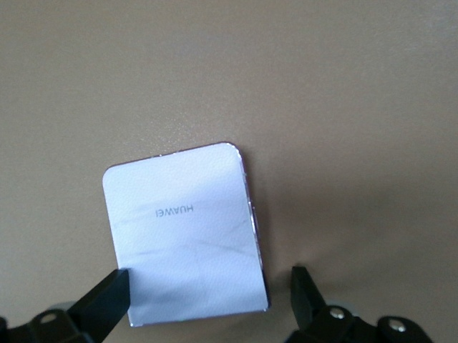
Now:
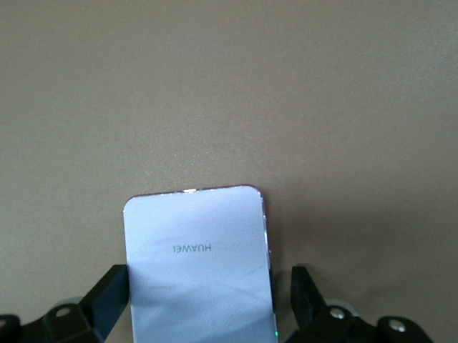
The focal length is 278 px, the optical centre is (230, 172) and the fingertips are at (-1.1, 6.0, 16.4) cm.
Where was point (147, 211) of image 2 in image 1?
[125, 179]
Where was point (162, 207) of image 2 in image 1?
[140, 173]
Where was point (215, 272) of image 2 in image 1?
[200, 231]
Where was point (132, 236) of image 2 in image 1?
[113, 206]
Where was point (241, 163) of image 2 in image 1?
[219, 124]
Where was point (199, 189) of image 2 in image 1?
[176, 152]
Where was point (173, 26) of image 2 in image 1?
out of view
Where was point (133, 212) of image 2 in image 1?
[112, 181]
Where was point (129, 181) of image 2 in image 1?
[108, 153]
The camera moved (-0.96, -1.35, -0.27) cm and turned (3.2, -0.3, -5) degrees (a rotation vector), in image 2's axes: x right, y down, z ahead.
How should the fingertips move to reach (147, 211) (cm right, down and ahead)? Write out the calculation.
In image 1: (125, 179)
Lens distortion: small
Corrected for the turn = (125, 179) rotated by (-3.2, 0.3, 5) degrees = (126, 185)
Disparity in y = 185 - 211 = -26 px
Pixels from centre = 185 - 172 = 13 px
Depth = (focal length * move down - pixels from centre * move ahead) / disparity = (278 * (-1.35) - 13 * (-0.27)) / (-26) = (-375.3 - (-3.51)) / (-26) = -371.79 / (-26) = 14.3 cm
Right of the camera = (x - centre x) * depth / focal length = (147 - 230) * 14.3 / 278 = -4.3 cm
Down from the camera = (y - centre y) * depth / focal length = (211 - 172) * 14.3 / 278 = 2.0 cm
Offset = (right, down, depth) - fingertips = (-4.3, 2.0, 14.3) - (-1.1, 6.0, 16.4) = (-3.2, -4.0, -2.1) cm
Would closing now pinch that exact spot? no
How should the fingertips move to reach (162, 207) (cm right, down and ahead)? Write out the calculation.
In image 1: (140, 173)
Lens distortion: small
Corrected for the turn = (140, 173) rotated by (-3.2, 0.3, 5) degrees = (141, 181)
Disparity in y = 181 - 207 = -26 px
Pixels from centre = 181 - 172 = 9 px
Depth = (focal length * move down - pixels from centre * move ahead) / disparity = (278 * (-1.35) - 9 * (-0.27)) / (-26) = (-375.3 - (-2.43)) / (-26) = -372.87 / (-26) = 14.3 cm
Right of the camera = (x - centre x) * depth / focal length = (162 - 230) * 14.3 / 278 = -3.5 cm
Down from the camera = (y - centre y) * depth / focal length = (207 - 172) * 14.3 / 278 = 1.8 cm
Offset = (right, down, depth) - fingertips = (-3.5, 1.8, 14.3) - (-1.1, 6.0, 16.4) = (-2.4, -4.2, -2.1) cm
Would closing now pinch that exact spot? no
